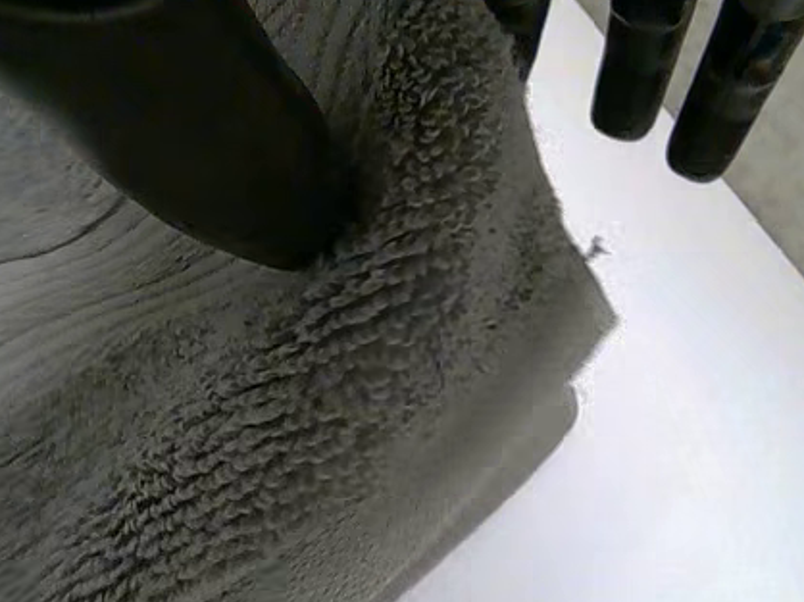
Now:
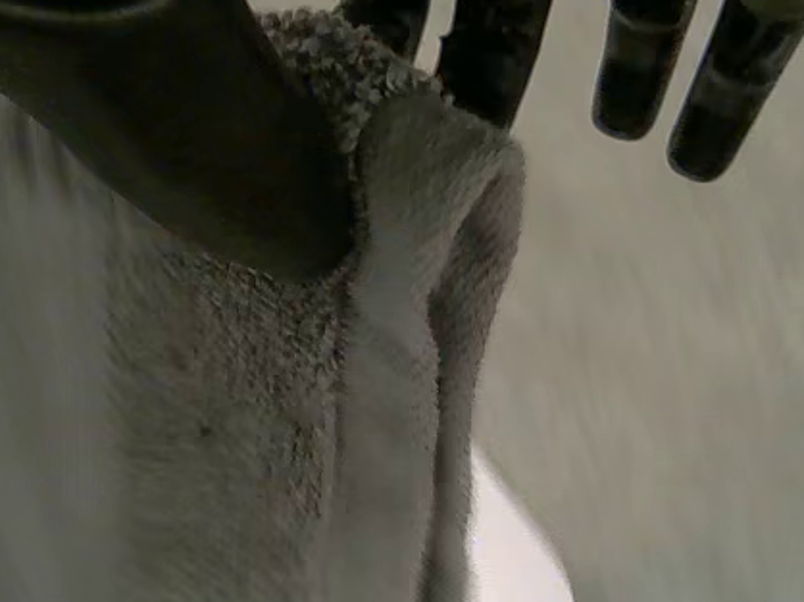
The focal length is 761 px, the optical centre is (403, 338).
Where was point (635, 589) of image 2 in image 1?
out of view
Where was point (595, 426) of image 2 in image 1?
out of view
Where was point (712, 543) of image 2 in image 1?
out of view
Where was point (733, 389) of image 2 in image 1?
out of view
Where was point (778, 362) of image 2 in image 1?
out of view
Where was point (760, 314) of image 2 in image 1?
out of view
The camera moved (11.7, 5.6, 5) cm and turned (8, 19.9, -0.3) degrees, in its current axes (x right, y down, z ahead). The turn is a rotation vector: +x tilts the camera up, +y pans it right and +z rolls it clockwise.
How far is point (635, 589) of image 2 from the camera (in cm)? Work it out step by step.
Match in image 1: out of view, so can't triangulate
Estimated depth ~ 59.4 cm
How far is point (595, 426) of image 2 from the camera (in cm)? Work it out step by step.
Match in image 1: out of view, so can't triangulate
Estimated depth ~ 58.0 cm
